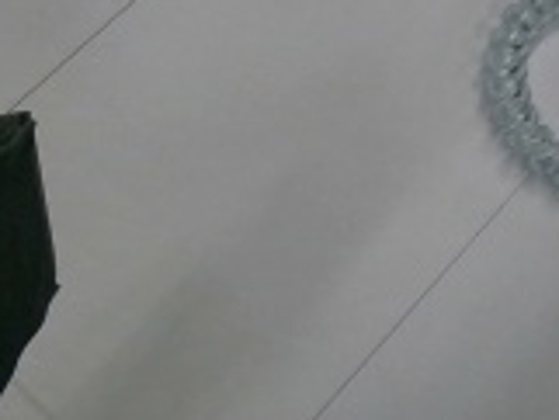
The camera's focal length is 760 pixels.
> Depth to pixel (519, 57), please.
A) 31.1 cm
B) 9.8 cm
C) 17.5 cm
C
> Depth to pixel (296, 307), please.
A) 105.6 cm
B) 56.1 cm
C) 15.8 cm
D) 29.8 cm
C
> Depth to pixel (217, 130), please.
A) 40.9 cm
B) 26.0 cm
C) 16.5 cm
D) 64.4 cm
C
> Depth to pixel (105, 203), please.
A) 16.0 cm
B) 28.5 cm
A
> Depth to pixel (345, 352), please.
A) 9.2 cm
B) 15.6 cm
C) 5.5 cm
B
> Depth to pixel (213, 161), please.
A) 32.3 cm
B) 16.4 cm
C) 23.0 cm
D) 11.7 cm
B
